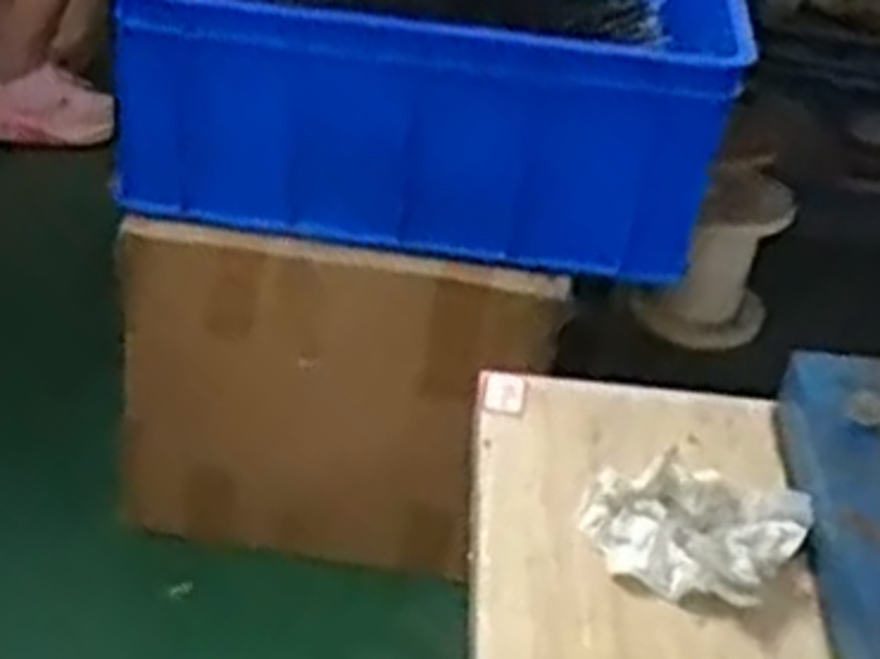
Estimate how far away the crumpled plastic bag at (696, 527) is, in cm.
72.1
